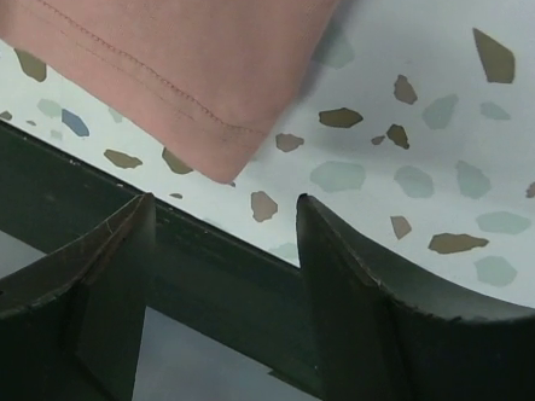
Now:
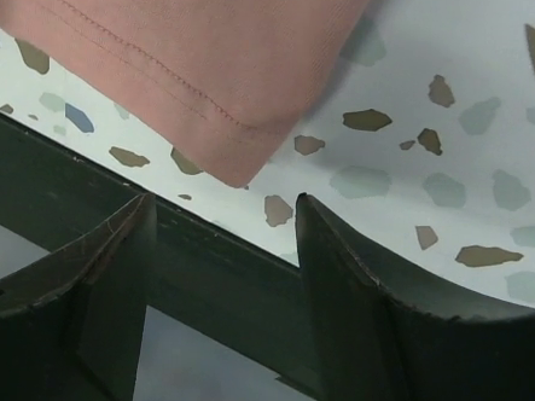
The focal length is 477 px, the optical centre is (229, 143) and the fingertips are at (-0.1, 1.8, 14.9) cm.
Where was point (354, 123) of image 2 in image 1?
[329, 121]
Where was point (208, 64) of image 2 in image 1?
[194, 69]
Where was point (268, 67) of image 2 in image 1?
[248, 70]
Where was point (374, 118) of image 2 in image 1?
[347, 116]
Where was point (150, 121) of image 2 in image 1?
[142, 123]
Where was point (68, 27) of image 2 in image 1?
[64, 37]
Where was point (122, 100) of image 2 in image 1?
[116, 105]
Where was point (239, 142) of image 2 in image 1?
[225, 141]
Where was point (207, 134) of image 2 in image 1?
[195, 135]
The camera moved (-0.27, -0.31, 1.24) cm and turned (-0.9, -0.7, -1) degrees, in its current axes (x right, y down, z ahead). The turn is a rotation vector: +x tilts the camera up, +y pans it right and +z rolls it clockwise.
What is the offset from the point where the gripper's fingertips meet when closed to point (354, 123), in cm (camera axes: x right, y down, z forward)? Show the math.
In image 1: (329, 121)
Lens distortion: small
With the camera's turn undone = (329, 121) rotated by (0.9, 0.7, 1) degrees = (336, 115)
Shift in x = 336 - 354 = -18 px
Pixels from centre = 336 - 229 = 107 px
Depth = (focal length × move right - pixels from centre × move ahead) / shift = (477 × (-0.27) - 107 × 1.24) / (-18) = (-128.79 - 132.68) / (-18) = -261.47 / (-18) = 14.5 cm
Right of the camera = (x - centre x) × depth / focal length = (354 - 229) × 14.5 / 477 = 3.8 cm
Down from the camera = (y - centre y) × depth / focal length = (123 - 143) × 14.5 / 477 = -0.6 cm
Offset = (right, down, depth) - fingertips = (3.8, -0.6, 14.5) - (-0.1, 1.8, 14.9) = (3.9, -2.4, -0.4) cm
Is that point where the fingertips would close? no
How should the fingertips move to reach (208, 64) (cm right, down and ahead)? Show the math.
In image 1: (194, 69)
Lens distortion: small
With the camera's turn undone = (194, 69) rotated by (0.9, 0.7, 1) degrees = (201, 61)
Shift in x = 201 - 208 = -7 px, too small to triangulate
Estimated depth ≈ 14.3 cm
Right of the camera = (x - centre x) × depth / focal length = (208 - 229) × 14.3 / 477 = -0.6 cm
Down from the camera = (y - centre y) × depth / focal length = (64 - 143) × 14.3 / 477 = -2.4 cm
Offset = (right, down, depth) - fingertips = (-0.6, -2.4, 14.3) - (-0.1, 1.8, 14.9) = (-0.5, -4.2, -0.6) cm
Is that point where the fingertips would close? no
